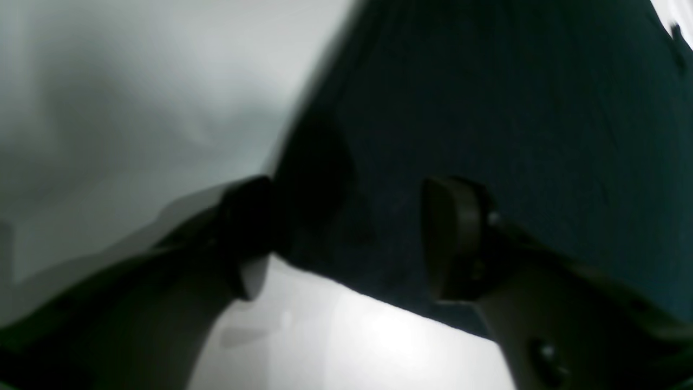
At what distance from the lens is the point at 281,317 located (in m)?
0.122

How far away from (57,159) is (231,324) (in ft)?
0.260

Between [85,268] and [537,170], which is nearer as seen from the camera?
[85,268]

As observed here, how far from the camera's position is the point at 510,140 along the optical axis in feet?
0.644

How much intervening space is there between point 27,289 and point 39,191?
30 millimetres

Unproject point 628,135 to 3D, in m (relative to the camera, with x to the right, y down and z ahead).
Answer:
(0.251, -0.057, 0.264)

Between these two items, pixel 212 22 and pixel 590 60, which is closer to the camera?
pixel 212 22

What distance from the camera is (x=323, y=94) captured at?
0.442ft

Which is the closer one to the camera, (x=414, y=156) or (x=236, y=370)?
(x=236, y=370)

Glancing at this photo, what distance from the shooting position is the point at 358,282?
0.139m

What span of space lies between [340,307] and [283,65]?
10.9cm

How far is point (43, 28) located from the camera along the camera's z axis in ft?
0.294

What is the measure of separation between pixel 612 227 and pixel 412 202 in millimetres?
211

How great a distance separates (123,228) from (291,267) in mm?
61

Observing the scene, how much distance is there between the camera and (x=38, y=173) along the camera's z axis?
0.089 meters

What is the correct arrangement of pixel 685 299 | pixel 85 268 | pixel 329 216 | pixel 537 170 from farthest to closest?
pixel 685 299, pixel 537 170, pixel 329 216, pixel 85 268

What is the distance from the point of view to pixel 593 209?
236 millimetres

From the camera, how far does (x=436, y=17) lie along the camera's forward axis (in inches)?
6.61

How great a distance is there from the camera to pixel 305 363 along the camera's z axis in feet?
0.410

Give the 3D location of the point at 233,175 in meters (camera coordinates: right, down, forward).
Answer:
(-0.046, -0.009, 0.115)

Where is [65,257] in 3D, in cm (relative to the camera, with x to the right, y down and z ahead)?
(-9.1, 1.9, 9.2)

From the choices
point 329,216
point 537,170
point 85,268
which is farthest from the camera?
point 537,170

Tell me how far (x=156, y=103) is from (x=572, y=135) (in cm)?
27.2
